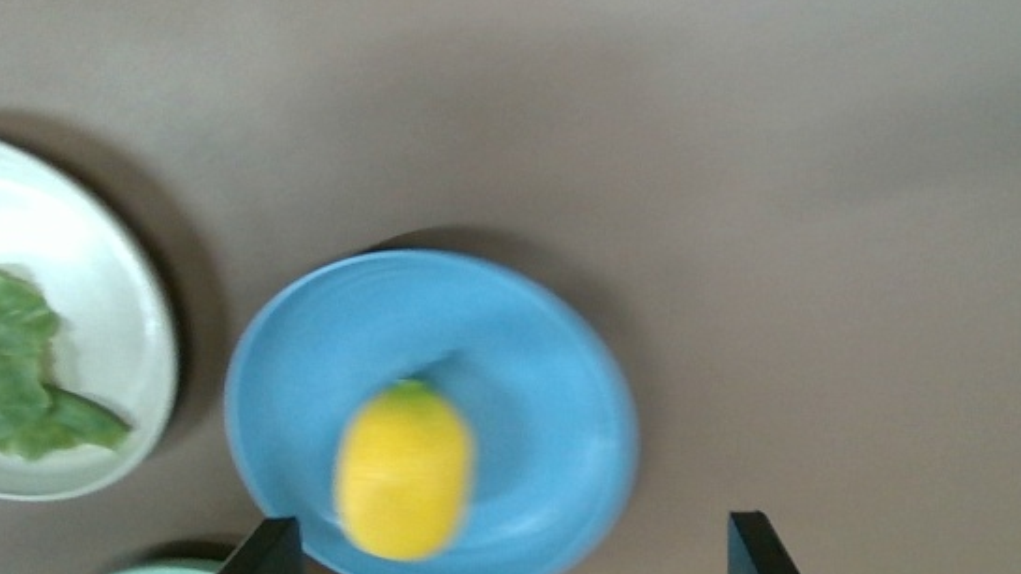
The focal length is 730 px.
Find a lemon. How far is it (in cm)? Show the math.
Position in the image: (406, 468)
Endpoints: (385, 558), (425, 384)
Size in the image = sqrt((425 - 385)^2 + (558 - 384)^2) = 179 px
Real size: about 8.0 cm
Depth = focal length * real size / size in the image = 730 * 8.0 / 179 = 32.6 cm
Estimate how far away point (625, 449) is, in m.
0.36
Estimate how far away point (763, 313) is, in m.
0.35
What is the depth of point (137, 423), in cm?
38.1
